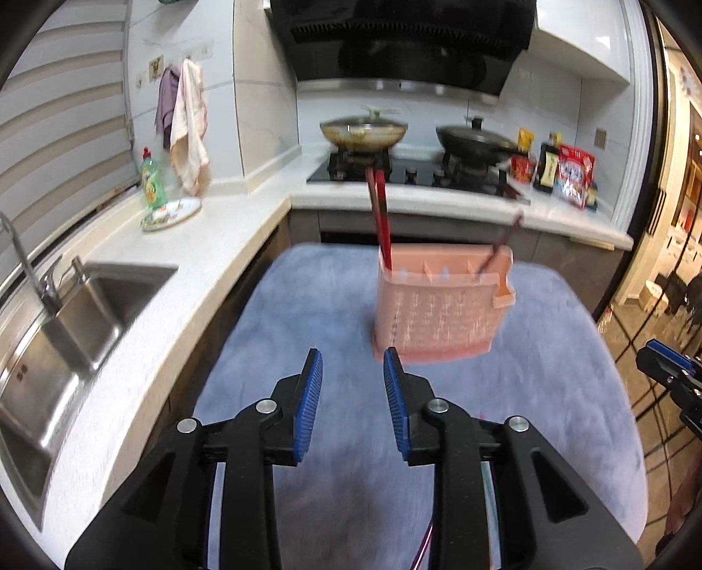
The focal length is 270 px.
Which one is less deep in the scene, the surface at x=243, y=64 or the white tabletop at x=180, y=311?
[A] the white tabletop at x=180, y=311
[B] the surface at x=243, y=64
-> A
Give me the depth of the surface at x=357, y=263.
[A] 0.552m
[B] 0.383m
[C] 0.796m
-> A
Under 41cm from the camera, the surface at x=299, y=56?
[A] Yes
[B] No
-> B
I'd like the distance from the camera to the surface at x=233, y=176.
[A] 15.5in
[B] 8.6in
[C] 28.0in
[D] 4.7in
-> C
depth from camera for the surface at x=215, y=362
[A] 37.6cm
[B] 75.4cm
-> A
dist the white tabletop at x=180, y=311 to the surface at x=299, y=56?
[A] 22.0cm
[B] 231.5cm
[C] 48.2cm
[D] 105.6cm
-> D
